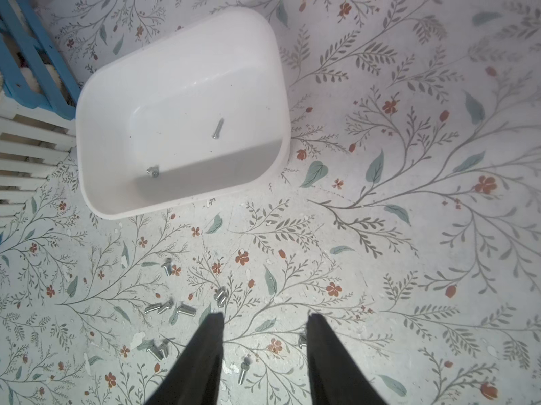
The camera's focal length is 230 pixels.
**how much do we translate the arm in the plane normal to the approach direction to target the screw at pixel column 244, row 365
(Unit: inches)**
0.9 in left; 7.4 in down

